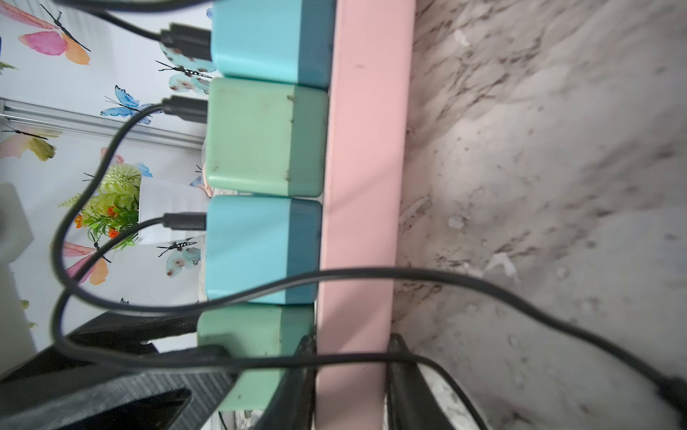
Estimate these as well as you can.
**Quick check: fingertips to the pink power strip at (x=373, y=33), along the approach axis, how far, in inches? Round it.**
1

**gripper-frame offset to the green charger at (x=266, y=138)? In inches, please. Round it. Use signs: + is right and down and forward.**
(-1, -3, +1)

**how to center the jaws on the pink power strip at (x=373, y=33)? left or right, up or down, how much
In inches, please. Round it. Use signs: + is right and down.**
(+0, -4)

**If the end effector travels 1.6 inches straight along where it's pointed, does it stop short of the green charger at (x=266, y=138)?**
no

